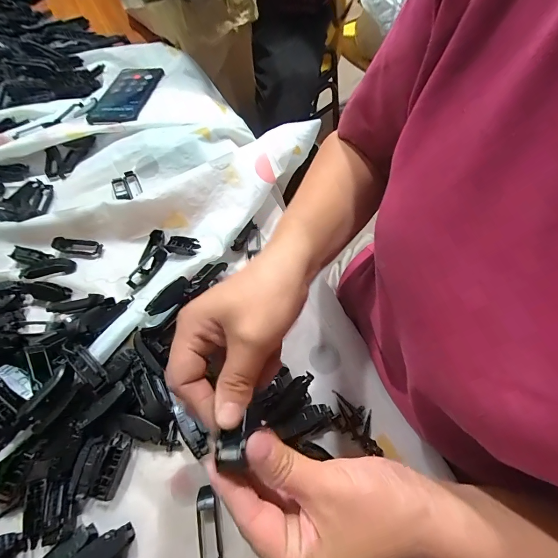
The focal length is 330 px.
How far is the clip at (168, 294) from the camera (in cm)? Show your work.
Opposite edges: (146, 312), (190, 282)
Real size ≈ 5.4 cm
Size in the image = sqrt((190 - 146)^2 + (312 - 282)^2) = 53 px
Distance = focal length * real size / size in the image = 330 * 5.4 / 53 = 33.6 cm
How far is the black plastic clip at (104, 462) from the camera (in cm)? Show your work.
Opposite edges: (117, 432), (91, 498)
Real size ≈ 6.2 cm
Size in the image = sqrt((117 - 91)^2 + (498 - 432)^2) = 71 px
Distance = focal length * real size / size in the image = 330 * 6.2 / 71 = 28.8 cm
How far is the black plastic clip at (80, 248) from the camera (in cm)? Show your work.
Opposite edges: (50, 245), (102, 251)
Real size ≈ 6.3 cm
Size in the image = sqrt((102 - 50)^2 + (251 - 245)^2) = 52 px
Distance = focal length * real size / size in the image = 330 * 6.3 / 52 = 40.0 cm
